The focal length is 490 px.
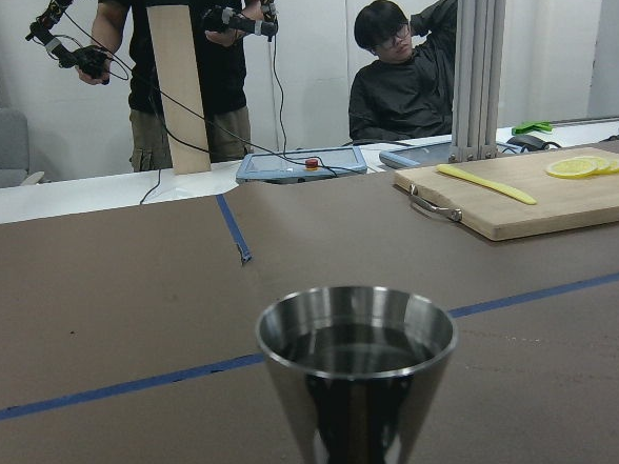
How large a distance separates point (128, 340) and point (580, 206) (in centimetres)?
44.7

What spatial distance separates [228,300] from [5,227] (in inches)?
15.02

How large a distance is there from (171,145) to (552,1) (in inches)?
86.64

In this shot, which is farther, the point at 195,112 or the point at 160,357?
the point at 195,112

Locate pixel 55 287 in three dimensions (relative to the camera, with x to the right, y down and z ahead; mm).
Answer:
(-227, 50, 439)

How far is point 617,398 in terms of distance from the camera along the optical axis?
26.4 centimetres

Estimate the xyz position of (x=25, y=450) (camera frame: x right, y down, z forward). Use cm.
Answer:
(-14.9, 11.5, 25.8)

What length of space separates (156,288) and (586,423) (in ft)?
1.09

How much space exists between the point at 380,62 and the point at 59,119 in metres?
1.50

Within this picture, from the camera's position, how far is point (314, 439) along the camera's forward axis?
174mm

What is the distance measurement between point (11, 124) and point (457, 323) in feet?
7.06

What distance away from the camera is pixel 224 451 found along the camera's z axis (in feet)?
0.81

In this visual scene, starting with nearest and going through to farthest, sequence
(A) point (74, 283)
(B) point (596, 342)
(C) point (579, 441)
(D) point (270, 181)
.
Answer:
1. (C) point (579, 441)
2. (B) point (596, 342)
3. (A) point (74, 283)
4. (D) point (270, 181)

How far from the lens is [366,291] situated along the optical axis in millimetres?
213

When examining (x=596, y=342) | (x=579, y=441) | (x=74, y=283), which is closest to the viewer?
(x=579, y=441)

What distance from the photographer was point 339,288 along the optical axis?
214 millimetres

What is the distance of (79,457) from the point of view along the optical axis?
0.25m

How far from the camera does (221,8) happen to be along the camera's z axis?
4.237 ft

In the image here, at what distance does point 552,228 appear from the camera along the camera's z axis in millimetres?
480

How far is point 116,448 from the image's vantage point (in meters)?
0.26

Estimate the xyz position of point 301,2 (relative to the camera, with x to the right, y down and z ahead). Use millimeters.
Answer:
(-39, -1149, 2450)

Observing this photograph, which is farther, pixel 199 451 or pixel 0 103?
pixel 0 103

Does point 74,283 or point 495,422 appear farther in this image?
point 74,283
